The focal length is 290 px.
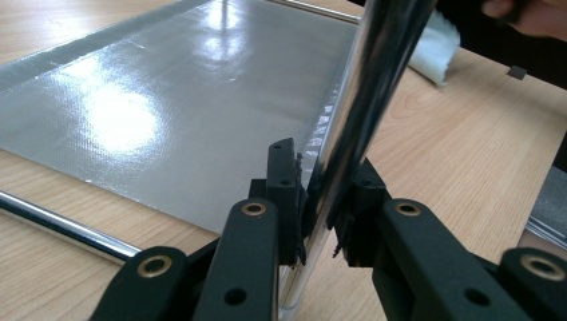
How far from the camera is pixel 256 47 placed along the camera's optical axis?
344 mm

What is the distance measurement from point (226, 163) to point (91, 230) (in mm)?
86

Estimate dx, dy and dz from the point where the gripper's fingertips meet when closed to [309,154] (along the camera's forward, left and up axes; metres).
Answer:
(0.112, -0.010, 0.007)

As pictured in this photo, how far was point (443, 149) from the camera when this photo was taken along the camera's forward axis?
25.3 cm

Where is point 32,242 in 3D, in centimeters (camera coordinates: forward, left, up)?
(14.1, 12.3, -4.0)

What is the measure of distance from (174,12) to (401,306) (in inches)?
16.77

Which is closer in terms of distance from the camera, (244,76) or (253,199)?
(253,199)

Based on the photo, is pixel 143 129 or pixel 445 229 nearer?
pixel 445 229

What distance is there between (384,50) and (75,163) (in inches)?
7.64

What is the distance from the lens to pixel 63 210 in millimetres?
156

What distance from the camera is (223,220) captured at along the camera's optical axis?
168 mm

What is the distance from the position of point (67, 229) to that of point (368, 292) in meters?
0.16

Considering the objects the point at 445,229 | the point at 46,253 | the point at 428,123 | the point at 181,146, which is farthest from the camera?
the point at 428,123

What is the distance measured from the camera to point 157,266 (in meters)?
0.06

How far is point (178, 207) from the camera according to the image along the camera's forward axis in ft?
0.55

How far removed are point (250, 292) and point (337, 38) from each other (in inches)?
16.27

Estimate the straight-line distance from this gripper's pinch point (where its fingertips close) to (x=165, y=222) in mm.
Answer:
95

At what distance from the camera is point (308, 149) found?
228mm

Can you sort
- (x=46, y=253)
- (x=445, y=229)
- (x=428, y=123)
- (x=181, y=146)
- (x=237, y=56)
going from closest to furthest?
(x=445, y=229), (x=46, y=253), (x=181, y=146), (x=428, y=123), (x=237, y=56)

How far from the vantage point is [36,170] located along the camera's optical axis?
0.17m

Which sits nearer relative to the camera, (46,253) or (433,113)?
(46,253)

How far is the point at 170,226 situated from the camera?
0.16m

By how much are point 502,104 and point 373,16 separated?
373 mm

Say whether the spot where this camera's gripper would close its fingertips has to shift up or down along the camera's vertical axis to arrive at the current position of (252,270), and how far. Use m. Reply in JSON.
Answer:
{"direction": "down", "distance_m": 0.019}

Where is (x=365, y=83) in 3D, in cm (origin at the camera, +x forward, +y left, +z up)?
(6.3, -1.8, 1.7)

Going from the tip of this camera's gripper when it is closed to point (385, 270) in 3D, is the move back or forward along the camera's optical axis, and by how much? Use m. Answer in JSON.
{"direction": "back", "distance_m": 0.035}

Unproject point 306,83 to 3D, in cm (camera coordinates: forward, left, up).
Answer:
(30.0, -2.4, 8.0)
